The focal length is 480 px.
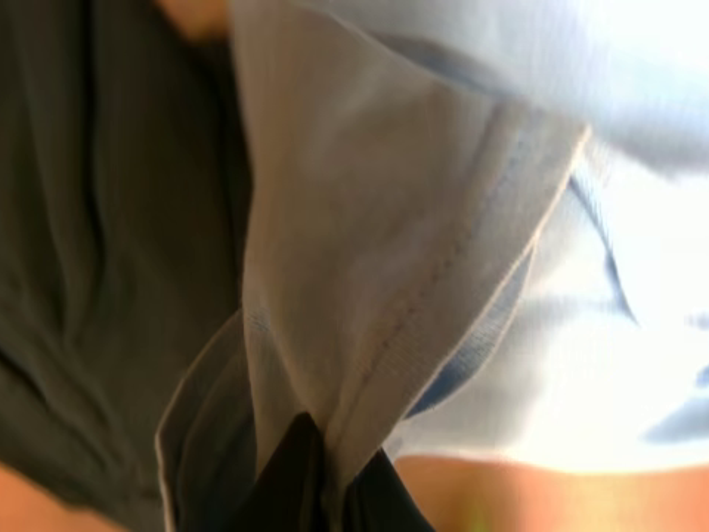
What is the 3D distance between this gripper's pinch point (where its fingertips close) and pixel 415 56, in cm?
13.3

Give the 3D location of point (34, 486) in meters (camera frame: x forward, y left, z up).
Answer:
(0.362, 0.252, -0.174)

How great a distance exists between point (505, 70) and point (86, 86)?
6.00 inches

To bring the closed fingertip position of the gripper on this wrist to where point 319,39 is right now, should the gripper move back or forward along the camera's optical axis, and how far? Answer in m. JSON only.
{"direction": "forward", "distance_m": 0.071}

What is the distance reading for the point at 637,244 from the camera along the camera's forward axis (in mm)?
193

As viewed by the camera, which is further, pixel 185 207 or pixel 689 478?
pixel 689 478

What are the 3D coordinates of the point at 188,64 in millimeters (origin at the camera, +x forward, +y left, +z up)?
(174, 62, 75)

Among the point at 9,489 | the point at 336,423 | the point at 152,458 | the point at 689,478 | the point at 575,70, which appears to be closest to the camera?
the point at 336,423

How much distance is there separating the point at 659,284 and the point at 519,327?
5.8 centimetres

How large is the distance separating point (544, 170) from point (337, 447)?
0.144m

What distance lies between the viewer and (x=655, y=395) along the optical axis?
232 mm

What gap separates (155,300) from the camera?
232 mm

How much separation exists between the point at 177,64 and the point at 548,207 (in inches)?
5.91

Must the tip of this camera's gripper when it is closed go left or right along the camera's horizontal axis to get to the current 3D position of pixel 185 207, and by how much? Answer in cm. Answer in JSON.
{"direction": "left", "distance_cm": 6.6}

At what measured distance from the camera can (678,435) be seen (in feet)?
0.828

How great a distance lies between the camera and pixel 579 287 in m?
0.206

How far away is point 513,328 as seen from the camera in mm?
223

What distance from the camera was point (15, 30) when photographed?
0.171m

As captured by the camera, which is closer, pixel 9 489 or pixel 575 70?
pixel 575 70

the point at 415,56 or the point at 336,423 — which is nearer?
the point at 336,423

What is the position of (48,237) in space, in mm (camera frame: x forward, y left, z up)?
(210, 139, 13)

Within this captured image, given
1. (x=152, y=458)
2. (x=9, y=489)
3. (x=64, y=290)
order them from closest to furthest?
(x=64, y=290)
(x=152, y=458)
(x=9, y=489)

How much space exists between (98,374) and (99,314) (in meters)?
0.061

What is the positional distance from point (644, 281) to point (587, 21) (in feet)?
0.345

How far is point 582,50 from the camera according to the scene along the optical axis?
0.161 metres

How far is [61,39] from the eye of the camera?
0.167 meters

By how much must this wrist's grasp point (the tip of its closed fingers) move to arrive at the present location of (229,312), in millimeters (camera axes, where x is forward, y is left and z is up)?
(146, 58, 10)
